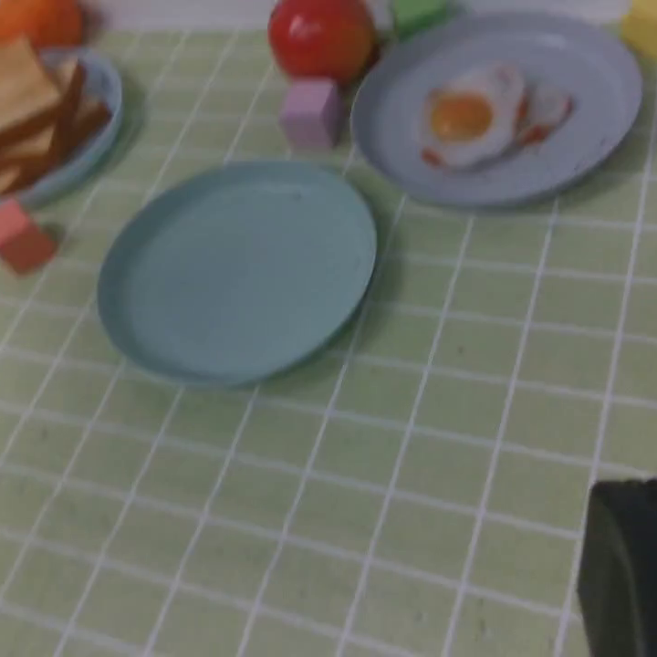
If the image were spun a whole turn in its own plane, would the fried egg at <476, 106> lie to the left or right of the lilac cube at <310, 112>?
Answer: right
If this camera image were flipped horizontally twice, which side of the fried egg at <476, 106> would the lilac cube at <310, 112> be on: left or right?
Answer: left
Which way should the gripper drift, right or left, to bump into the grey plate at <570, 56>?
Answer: right
